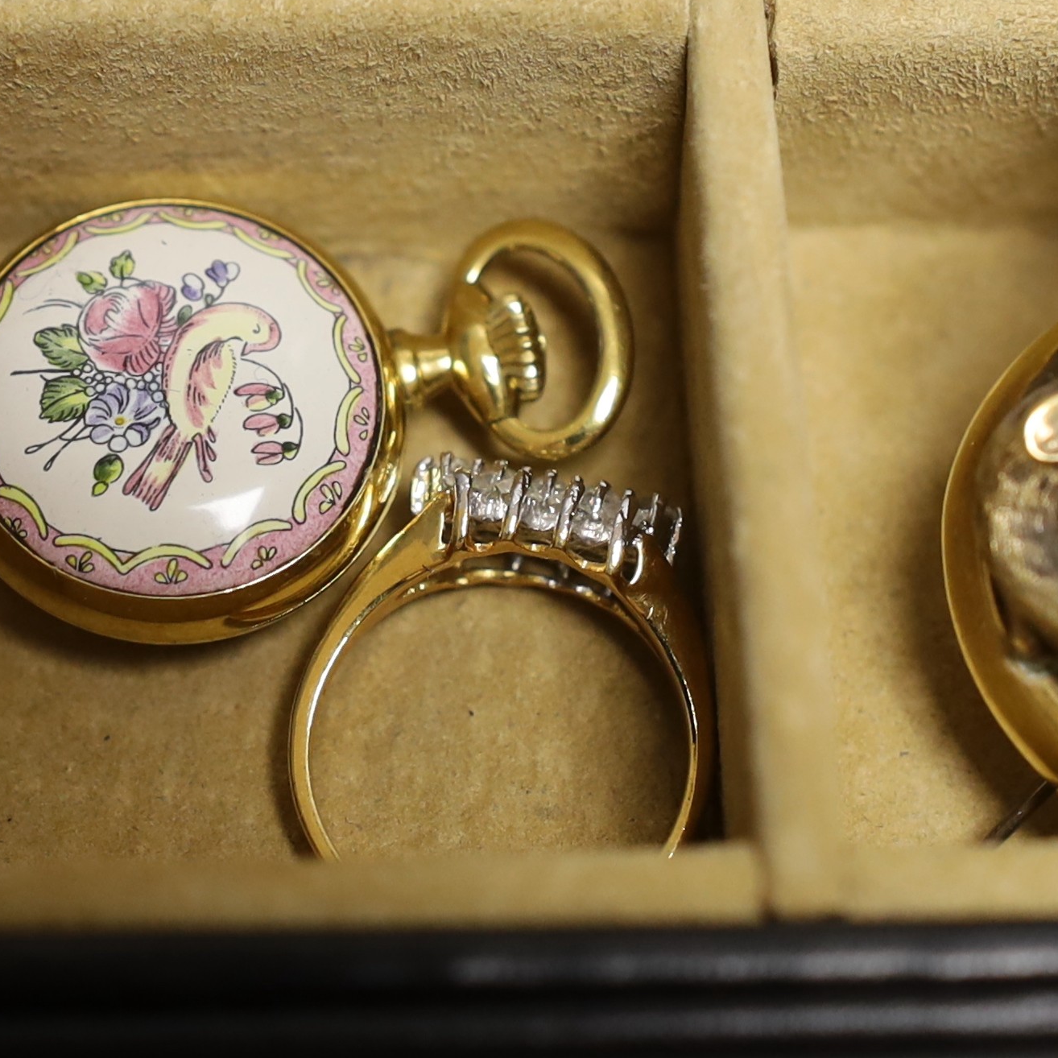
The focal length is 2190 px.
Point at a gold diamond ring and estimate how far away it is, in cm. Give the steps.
Pixel: (530, 557)
Opposite edges: (340, 605), (675, 584)
Apparent size = √((675 - 340)² + (605 - 584)²) = 336 px
Physical size ≈ 1.7 cm
Depth = focal length · physical size / apparent size = 2190 · 1.7 / 336 = 11.1 cm
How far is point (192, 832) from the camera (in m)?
0.114
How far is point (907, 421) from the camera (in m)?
0.120
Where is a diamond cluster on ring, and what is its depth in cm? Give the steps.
Pixel: (547, 505)
Opposite edges: (413, 481), (681, 533)
Apparent size = √((681 - 413)² + (533 - 481)²) = 273 px
Physical size ≈ 1.4 cm
Depth = focal length · physical size / apparent size = 2190 · 1.4 / 273 = 11.2 cm
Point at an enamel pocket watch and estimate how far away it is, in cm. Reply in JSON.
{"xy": [218, 412], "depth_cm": 11.1}
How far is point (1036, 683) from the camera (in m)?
0.108
